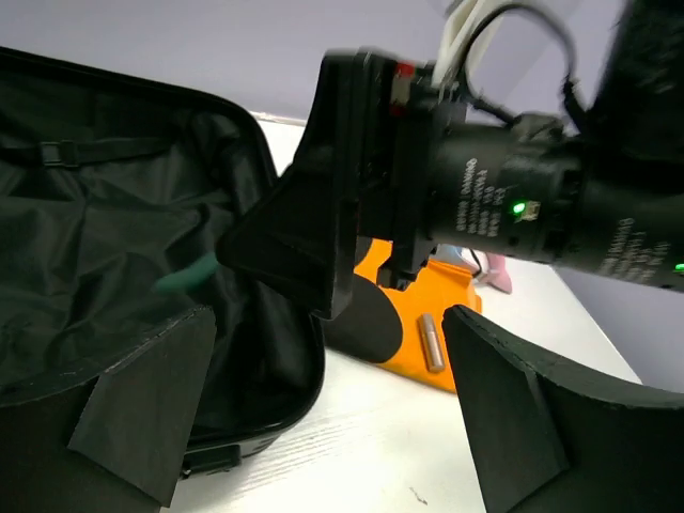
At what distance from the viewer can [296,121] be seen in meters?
0.789

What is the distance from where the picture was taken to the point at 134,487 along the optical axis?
0.094 meters

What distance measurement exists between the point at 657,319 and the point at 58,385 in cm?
90.7

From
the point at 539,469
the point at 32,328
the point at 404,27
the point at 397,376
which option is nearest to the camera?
the point at 539,469

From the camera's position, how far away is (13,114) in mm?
453

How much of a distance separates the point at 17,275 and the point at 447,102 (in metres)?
0.400

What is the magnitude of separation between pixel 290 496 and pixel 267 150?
14.22 inches

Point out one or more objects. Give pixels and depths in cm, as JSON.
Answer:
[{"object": "small metal cylinder", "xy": [431, 342], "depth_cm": 53.1}]

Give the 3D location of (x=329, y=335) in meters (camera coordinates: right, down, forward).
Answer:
(-0.018, 0.083, 0.482)

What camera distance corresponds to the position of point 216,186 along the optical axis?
53.8 centimetres

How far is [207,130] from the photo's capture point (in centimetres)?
52.9

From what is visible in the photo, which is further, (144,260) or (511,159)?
(144,260)

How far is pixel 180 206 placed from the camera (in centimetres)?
49.7

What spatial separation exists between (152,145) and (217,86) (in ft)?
0.728

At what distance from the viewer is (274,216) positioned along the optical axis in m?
0.181

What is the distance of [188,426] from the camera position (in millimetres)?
126

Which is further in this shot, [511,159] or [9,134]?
[9,134]

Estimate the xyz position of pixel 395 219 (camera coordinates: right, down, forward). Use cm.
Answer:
(2.1, -1.7, 16.9)
